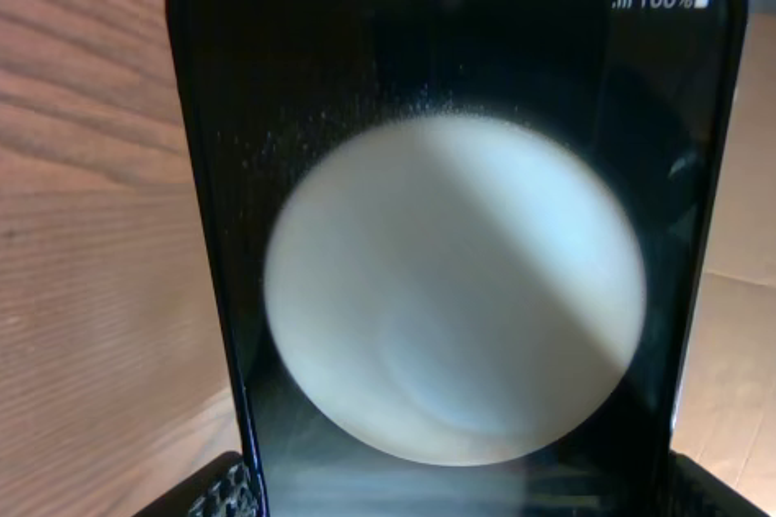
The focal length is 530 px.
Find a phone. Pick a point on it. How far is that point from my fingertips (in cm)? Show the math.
Where the fingertips would meet: pixel (451, 483), depth: about 9.5 cm
Phone: pixel (488, 499), depth: about 9.3 cm
Forward = object depth - fingertip depth = 9.3 - 9.5 = -0.2 cm
Right of the fingertips: about 0.7 cm
Down from the fingertips: about 0.2 cm
Straight-line distance = sqrt(forward^2 + right^2 + down^2) = sqrt((-0.2)^2 + 0.7^2 + 0.2^2) = 0.8 cm
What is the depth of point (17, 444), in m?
0.230
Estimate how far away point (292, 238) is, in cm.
7.7
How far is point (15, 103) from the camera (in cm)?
19.3
